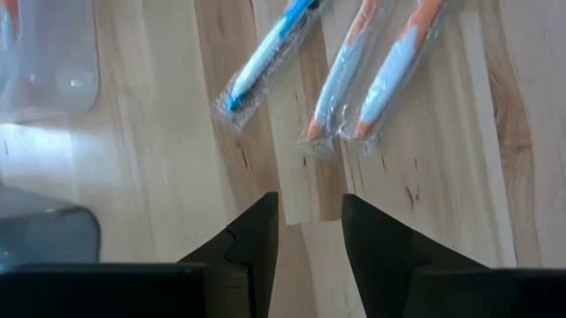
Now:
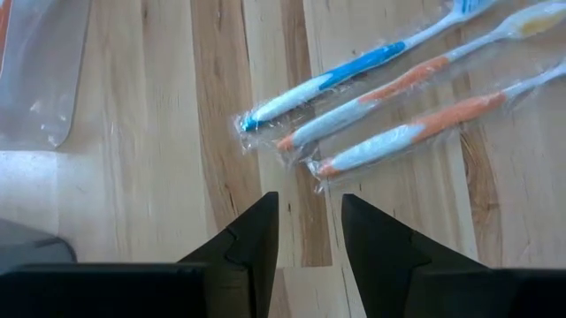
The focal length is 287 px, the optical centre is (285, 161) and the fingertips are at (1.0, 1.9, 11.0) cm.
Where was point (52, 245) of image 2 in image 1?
[76, 213]
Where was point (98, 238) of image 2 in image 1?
[117, 205]
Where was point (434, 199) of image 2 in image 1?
[458, 144]
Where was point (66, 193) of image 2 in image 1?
[83, 163]
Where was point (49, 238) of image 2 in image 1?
[73, 207]
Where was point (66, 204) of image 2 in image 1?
[84, 174]
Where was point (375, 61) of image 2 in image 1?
out of view
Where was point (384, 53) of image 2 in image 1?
out of view
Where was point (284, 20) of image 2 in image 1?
out of view
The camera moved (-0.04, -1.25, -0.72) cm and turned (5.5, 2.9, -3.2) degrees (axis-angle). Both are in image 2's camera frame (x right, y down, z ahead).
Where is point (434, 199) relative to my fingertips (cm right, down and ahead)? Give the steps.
Match in image 1: (458, 144)
Lens distortion: small, but the shift is too small to rely on once the turn is undone
Depth ≈ 17.8 cm
Right of the camera = (x - centre x) × depth / focal length = (434 - 285) × 17.8 / 287 = 9.2 cm
Down from the camera = (y - centre y) × depth / focal length = (199 - 161) × 17.8 / 287 = 2.4 cm
Offset = (right, down, depth) - fingertips = (9.2, 2.4, 17.8) - (1.0, 1.9, 11.0) = (8.2, 0.5, 6.8) cm
Between the fingers? no
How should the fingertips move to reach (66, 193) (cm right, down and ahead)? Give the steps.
Match in image 1: (83, 163)
Lens distortion: small, but the shift is too small to rely on once the turn is undone
Depth ≈ 23.4 cm
Right of the camera ≈ -18.0 cm
Down from the camera ≈ 2.7 cm
Offset = (right, down, depth) - fingertips = (-18.0, 2.7, 23.4) - (1.0, 1.9, 11.0) = (-19.0, 0.8, 12.4) cm
Between the fingers? no
